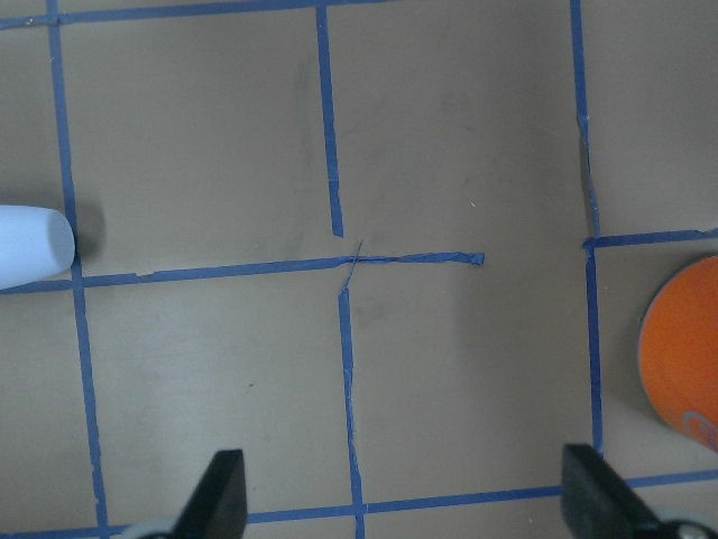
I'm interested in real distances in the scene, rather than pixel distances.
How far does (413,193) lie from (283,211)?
122 millimetres

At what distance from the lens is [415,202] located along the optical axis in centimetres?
48.7

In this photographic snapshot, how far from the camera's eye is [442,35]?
0.48 meters

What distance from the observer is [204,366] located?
48.8 centimetres

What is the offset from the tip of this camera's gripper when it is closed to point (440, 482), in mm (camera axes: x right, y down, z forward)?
(64, 144, 339)

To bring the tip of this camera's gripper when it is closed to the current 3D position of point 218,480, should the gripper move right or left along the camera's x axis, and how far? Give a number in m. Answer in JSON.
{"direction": "left", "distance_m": 0.047}

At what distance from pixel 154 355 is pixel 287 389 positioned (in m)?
0.13

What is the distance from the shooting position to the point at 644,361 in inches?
18.94

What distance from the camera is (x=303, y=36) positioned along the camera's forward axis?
1.565ft

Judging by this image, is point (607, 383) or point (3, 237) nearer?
point (3, 237)

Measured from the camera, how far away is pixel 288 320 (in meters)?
0.49

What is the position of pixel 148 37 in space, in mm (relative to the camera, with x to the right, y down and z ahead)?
(-193, -213, 473)

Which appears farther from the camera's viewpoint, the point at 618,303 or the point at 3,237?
the point at 618,303

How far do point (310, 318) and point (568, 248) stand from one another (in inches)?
9.93

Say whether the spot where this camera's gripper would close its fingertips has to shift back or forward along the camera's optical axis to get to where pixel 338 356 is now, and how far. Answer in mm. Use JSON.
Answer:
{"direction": "forward", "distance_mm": 331}

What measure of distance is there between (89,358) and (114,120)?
8.71 inches

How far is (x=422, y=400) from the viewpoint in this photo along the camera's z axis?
1.625 ft

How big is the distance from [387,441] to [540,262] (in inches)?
8.80

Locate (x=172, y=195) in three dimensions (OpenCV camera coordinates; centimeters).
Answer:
(-17.3, -6.9, 48.0)

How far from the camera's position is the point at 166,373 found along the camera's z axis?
487 millimetres

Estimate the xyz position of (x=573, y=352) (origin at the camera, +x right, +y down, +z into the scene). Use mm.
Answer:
(204, 77, 498)

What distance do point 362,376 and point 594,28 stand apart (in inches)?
15.38

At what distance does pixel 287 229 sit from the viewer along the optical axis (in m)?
0.48

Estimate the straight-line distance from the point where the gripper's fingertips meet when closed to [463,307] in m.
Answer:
0.34
